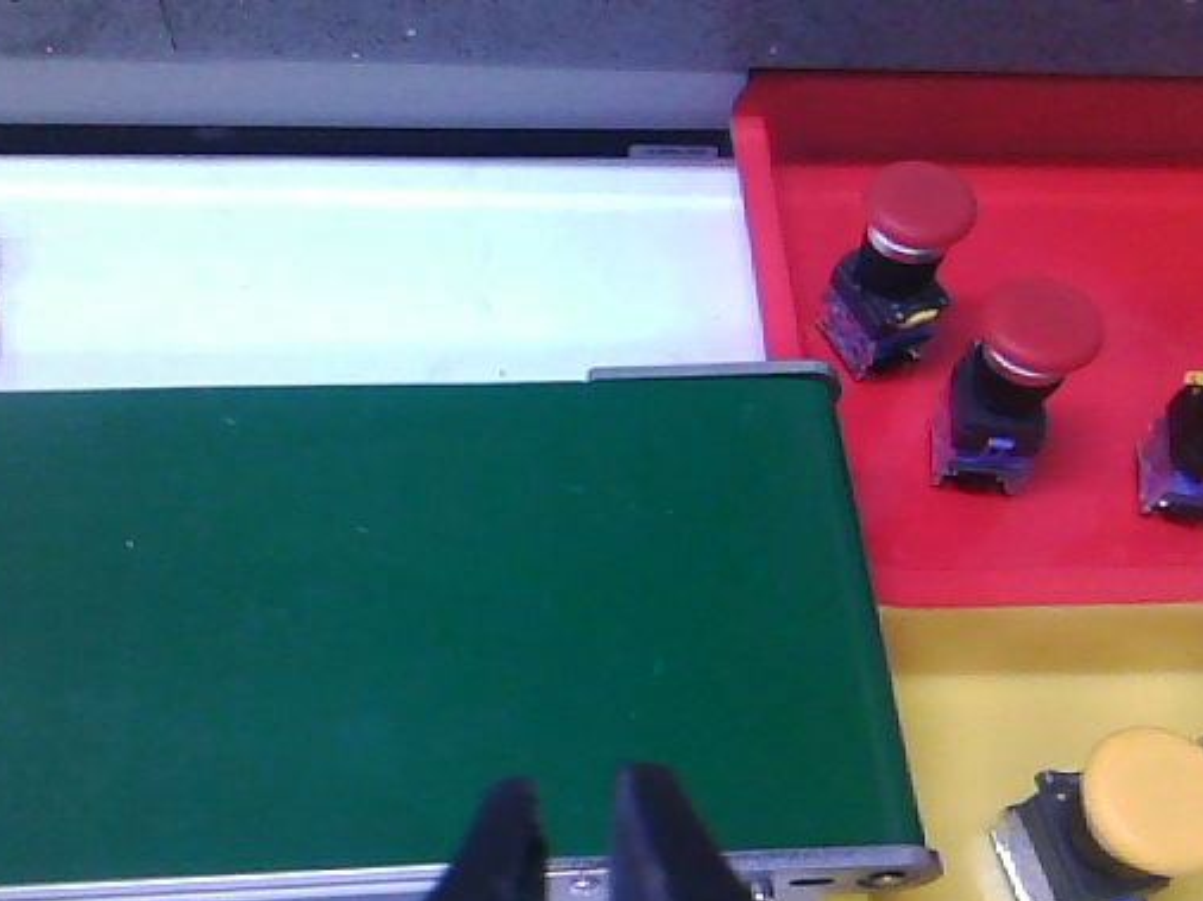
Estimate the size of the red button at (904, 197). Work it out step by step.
True span ≈ 3.7 cm
Edges: (870, 180), (968, 229)
Apparent span = √((968 - 870)² + (229 - 180)²) = 110 px
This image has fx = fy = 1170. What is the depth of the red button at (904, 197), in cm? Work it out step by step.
Distance = focal length × true span / apparent span = 1170 × 3.7 / 110 = 39.4 cm
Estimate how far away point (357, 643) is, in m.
0.32
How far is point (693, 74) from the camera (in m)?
0.47
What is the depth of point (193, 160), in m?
0.50
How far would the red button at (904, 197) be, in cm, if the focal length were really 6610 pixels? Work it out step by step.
Distance = focal length × true span / apparent span = 6610 × 3.7 / 110 = 222.3 cm
